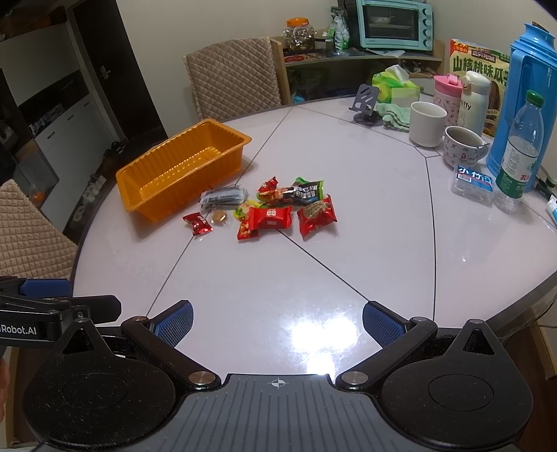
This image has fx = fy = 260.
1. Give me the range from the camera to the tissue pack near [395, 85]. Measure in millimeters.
Close to 566 mm.
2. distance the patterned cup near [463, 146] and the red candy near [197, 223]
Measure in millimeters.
507 mm or so.
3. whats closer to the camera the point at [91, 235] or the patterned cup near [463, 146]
Looks like the patterned cup near [463, 146].
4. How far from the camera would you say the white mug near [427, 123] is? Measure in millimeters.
That's 439 mm.
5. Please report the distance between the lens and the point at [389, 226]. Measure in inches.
Close to 15 in.
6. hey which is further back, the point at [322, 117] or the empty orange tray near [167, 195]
The point at [322, 117] is more distant.
